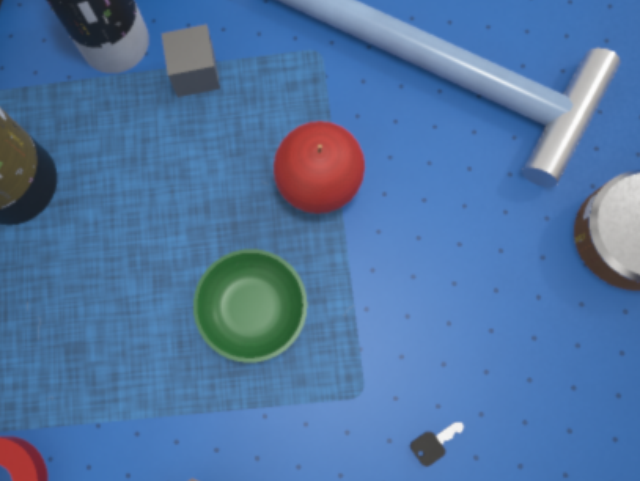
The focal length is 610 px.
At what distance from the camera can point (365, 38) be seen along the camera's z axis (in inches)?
20.36

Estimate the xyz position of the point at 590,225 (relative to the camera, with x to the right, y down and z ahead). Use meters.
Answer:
(0.191, -0.010, 0.464)

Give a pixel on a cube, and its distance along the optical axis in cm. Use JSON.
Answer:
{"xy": [191, 60], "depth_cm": 48.3}

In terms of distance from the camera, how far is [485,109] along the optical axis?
1.701 feet

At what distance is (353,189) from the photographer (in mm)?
454

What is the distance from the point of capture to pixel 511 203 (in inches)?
19.67

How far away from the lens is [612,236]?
0.458 metres

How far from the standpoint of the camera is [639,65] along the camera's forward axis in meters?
0.530

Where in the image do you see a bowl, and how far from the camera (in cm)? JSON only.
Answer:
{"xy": [250, 305], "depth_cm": 47.0}

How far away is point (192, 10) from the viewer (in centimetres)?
53.6

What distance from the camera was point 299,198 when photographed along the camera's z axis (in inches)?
17.69
